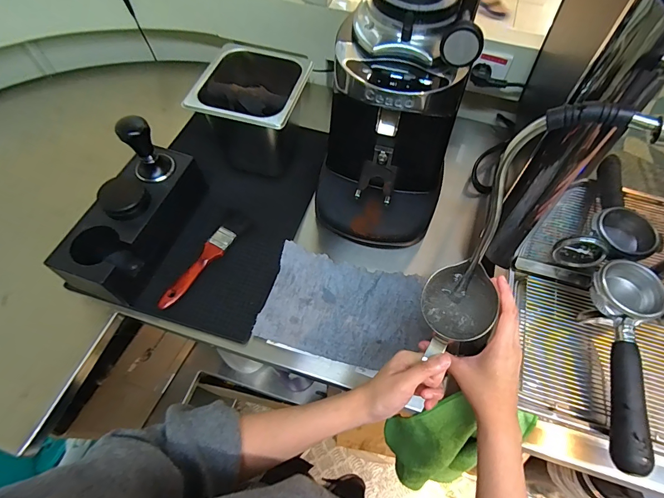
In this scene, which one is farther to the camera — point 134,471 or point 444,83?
point 444,83

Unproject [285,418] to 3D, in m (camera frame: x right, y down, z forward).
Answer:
(-0.044, 0.163, 0.345)

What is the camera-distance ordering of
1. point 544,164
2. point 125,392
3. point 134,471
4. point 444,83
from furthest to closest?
point 125,392 → point 444,83 → point 544,164 → point 134,471

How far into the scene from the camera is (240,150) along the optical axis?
0.671m

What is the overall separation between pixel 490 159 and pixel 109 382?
86.0 centimetres

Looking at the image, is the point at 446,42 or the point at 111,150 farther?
the point at 111,150

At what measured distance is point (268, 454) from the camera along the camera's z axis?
12.93 inches

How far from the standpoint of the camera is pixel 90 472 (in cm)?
23.0

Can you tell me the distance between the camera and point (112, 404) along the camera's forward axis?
2.314 feet

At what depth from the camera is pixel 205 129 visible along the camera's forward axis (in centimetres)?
67.7

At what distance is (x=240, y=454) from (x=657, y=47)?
45.2 cm

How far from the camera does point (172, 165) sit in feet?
1.918

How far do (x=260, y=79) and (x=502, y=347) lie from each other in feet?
1.907

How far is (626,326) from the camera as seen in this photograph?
14.79 inches

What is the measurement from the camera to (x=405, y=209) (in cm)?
60.9

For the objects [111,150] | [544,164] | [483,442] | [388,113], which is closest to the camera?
[483,442]

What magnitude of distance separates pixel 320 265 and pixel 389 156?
201 mm

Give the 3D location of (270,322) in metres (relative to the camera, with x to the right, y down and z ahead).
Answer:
(-0.088, 0.107, 0.529)

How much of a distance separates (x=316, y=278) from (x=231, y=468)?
30.8 cm

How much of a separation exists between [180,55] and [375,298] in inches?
29.32

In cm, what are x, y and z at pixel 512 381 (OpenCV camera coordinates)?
(17.8, 13.0, 34.5)

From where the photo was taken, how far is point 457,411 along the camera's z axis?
43.3 cm

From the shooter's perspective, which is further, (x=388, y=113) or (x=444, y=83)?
(x=388, y=113)
